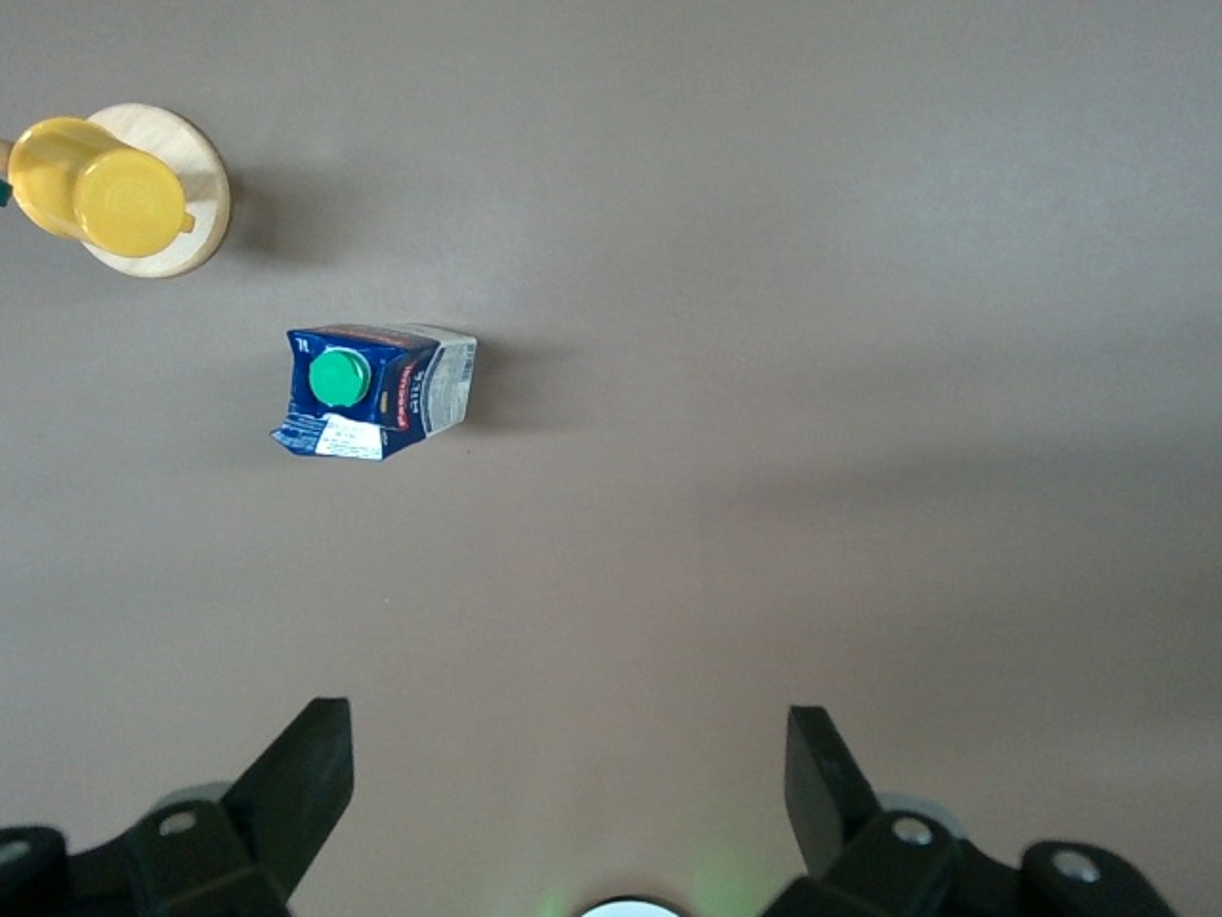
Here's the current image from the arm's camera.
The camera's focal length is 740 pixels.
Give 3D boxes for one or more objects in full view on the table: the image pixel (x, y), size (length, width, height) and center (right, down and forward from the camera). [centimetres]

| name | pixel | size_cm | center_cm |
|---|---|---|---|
| blue milk carton | [365, 392] | [8.0, 7.5, 20.6] | [-14.8, -5.6, 52.0] |

